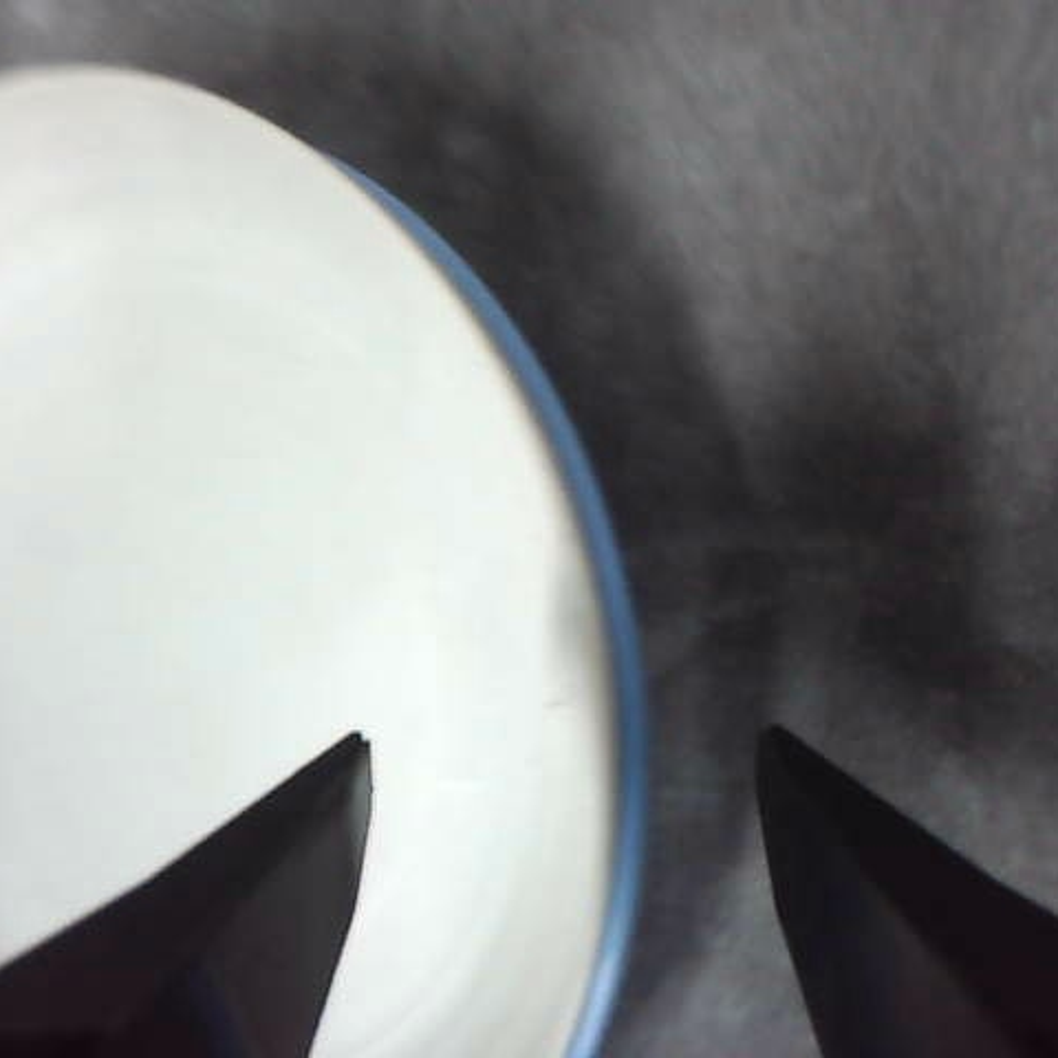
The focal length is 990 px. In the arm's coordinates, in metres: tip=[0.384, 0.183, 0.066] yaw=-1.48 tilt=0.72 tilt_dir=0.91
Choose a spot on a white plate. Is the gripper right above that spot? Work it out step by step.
White plate: pixel (170, 554)
Where the gripper would land: (628, 751)
Offset right in the image ≈ -0.093 m
Offset up in the image ≈ 0.029 m
Image right, in the arm's axes = (cos(yaw), sin(yaw)) = (cos(-1.48), sin(-1.48)) = (0.091, -0.996)
Image up, in the arm's axes = (-sin(yaw), cos(yaw)) = (0.996, 0.091)
Move = offset right × image right + offset up × image up = -0.093 × (0.091, -0.996) + 0.029 × (0.996, 0.091) = (0.020, 0.095) m
New position = tip + move = (0.384, 0.183) + (0.020, 0.095) = (0.404, 0.278) m
Distance to move = √(0.020² + 0.095²) = 0.097 m
Lined up (within 0.02 m)? 0.097 ≥ 0.02, so no
